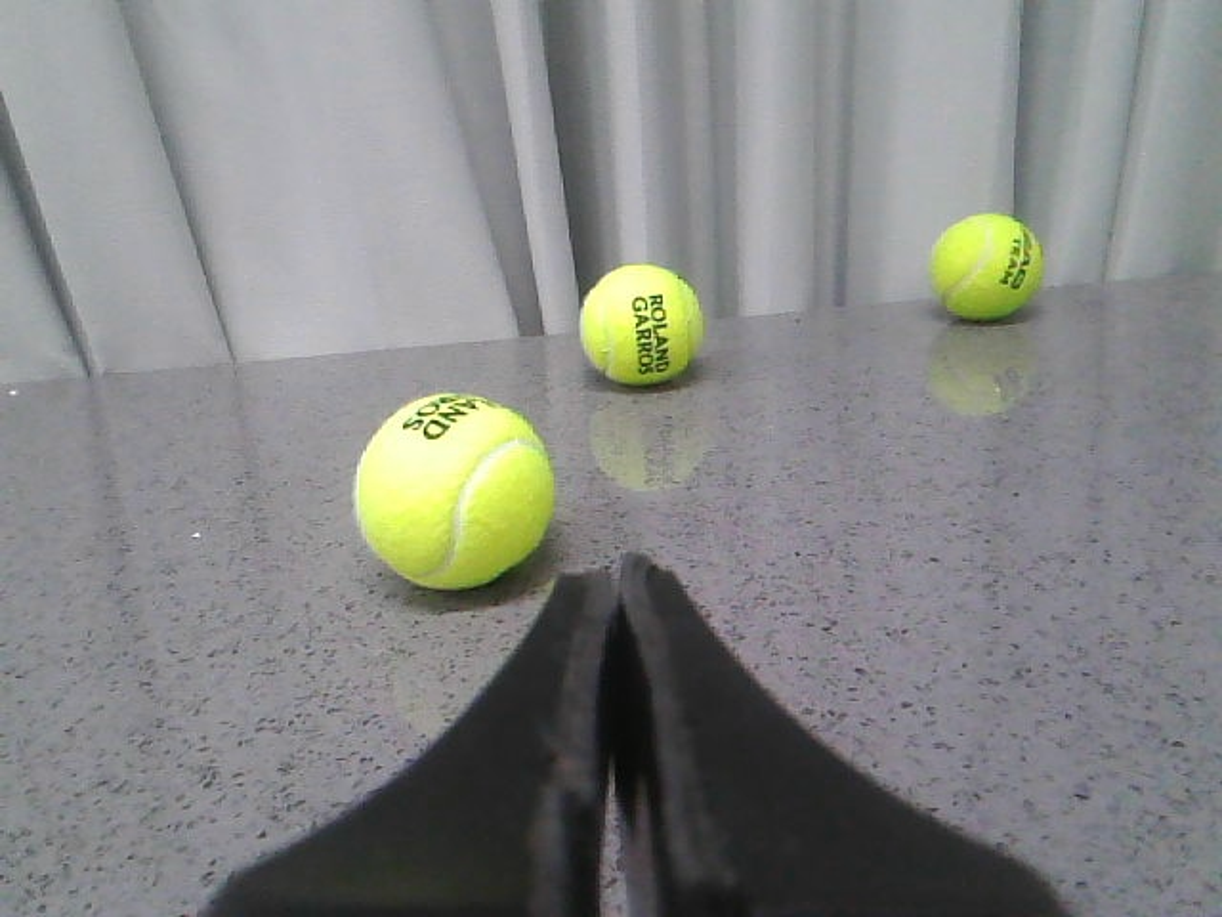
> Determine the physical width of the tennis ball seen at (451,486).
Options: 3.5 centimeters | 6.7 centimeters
6.7 centimeters
